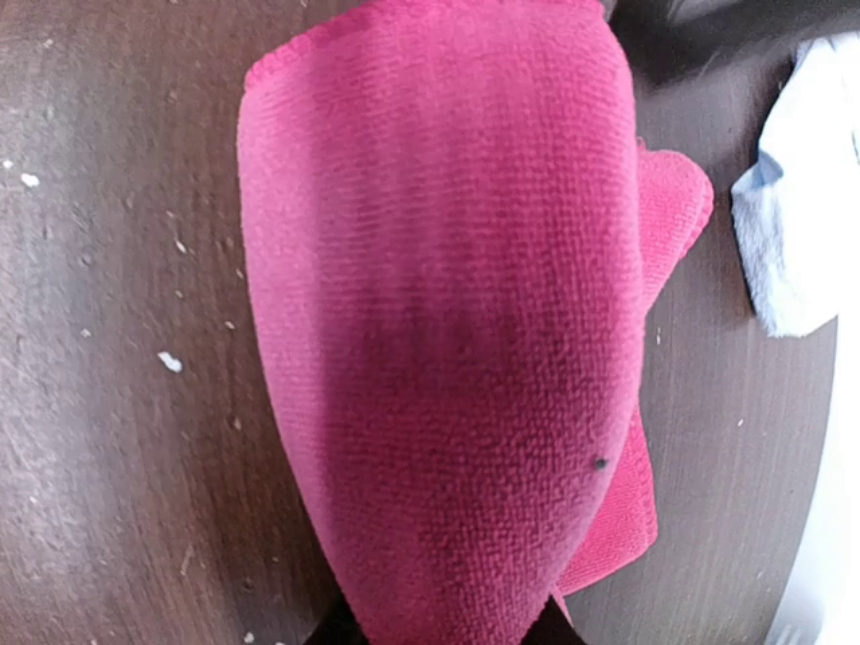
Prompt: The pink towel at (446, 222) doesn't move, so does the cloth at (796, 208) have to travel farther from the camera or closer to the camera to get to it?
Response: closer

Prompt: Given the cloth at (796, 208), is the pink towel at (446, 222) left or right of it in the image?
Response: left

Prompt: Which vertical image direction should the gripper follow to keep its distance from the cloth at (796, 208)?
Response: down

